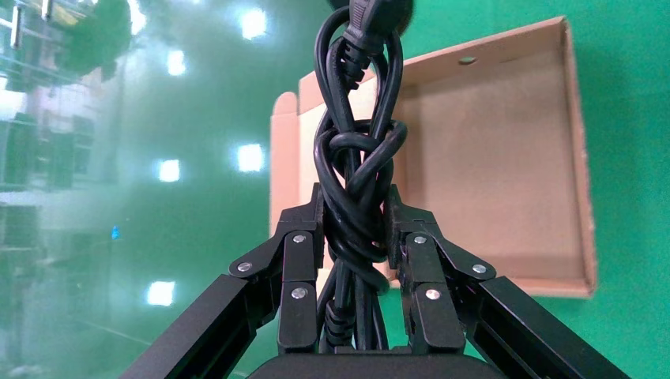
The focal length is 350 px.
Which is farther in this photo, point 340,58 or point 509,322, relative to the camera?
point 340,58

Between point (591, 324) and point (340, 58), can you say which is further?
point (591, 324)

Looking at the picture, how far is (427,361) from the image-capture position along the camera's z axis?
7.0 cm

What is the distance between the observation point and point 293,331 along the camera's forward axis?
0.082 m

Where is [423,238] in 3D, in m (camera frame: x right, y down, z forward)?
(0.031, 0.016, 0.121)

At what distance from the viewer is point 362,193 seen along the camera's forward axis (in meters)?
0.142

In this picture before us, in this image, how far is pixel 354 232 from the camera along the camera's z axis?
0.460ft

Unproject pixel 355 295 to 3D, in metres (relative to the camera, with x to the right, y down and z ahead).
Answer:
(0.008, 0.045, 0.150)

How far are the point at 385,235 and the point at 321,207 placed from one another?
0.096 ft

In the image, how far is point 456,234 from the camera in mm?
337

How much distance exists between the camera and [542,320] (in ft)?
0.289

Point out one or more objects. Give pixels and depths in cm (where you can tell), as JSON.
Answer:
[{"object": "box", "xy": [490, 157], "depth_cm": 32.7}, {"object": "power cord", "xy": [356, 157]}]

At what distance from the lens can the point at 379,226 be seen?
0.477 feet

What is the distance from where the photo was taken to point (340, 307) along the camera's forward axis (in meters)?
0.148

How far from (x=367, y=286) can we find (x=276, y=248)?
1.96 inches

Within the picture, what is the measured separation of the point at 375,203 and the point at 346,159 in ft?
0.075

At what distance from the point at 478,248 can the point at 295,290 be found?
27.5cm

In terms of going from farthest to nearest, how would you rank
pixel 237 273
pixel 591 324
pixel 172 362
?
pixel 591 324
pixel 237 273
pixel 172 362
